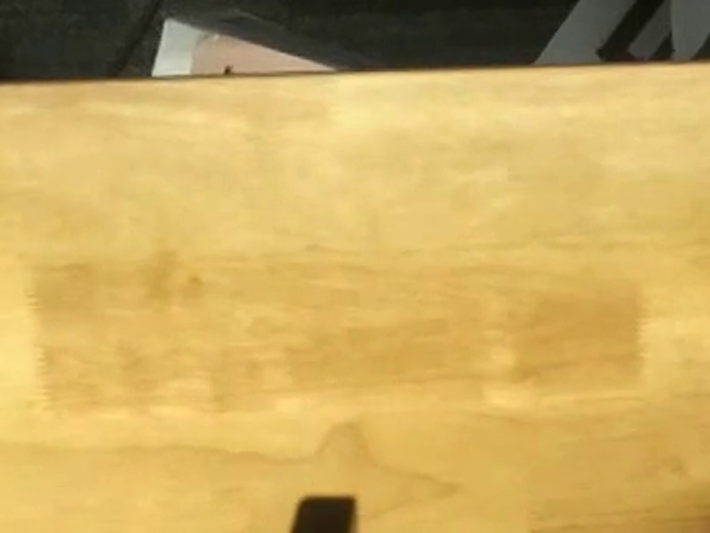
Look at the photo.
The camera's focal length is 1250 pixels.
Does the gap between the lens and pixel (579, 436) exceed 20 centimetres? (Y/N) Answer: Y
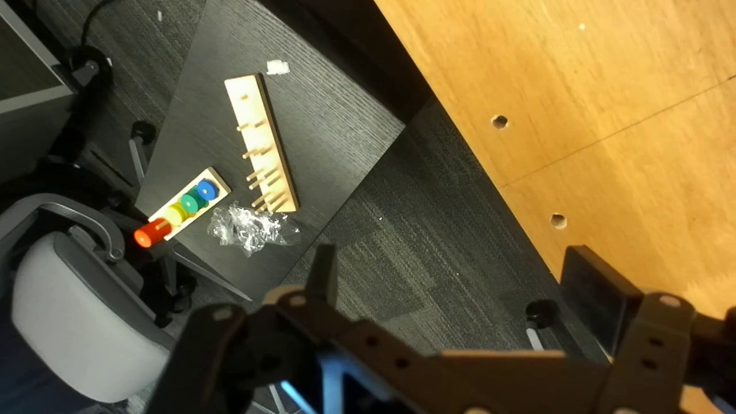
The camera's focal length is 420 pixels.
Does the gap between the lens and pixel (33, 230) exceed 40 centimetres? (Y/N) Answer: Y
